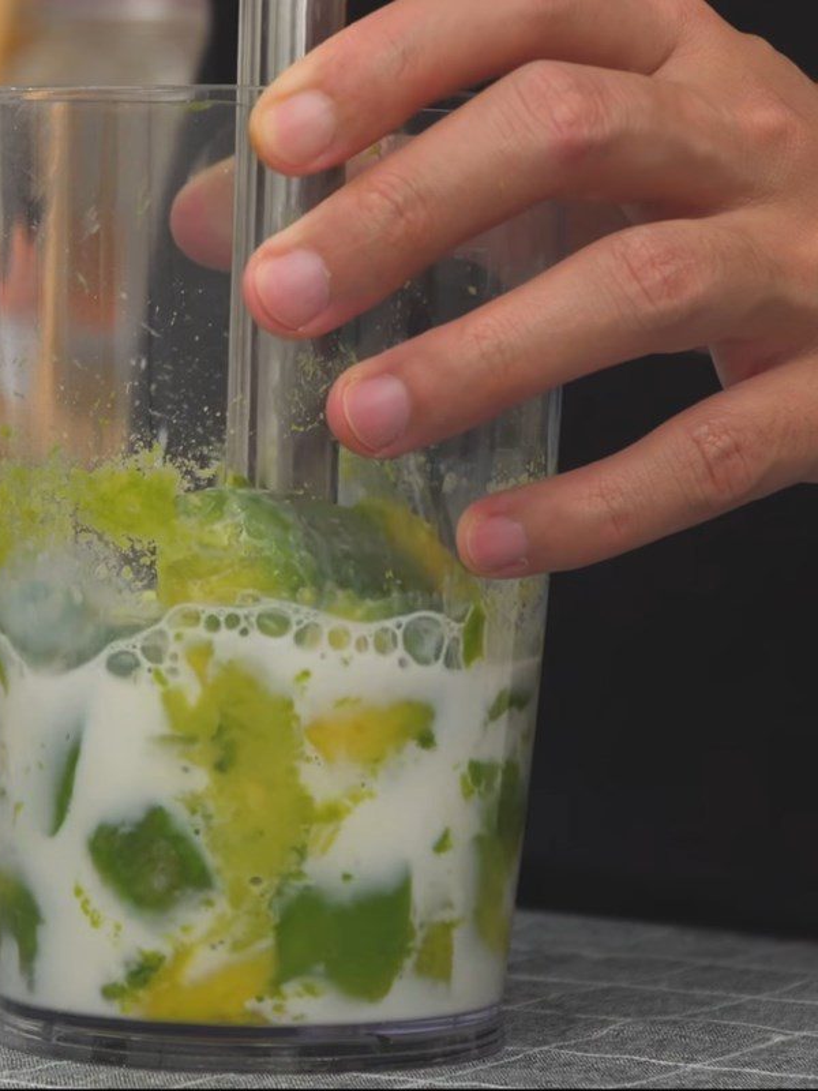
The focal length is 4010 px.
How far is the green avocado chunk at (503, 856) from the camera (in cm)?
57.5
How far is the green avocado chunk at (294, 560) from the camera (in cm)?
54.8
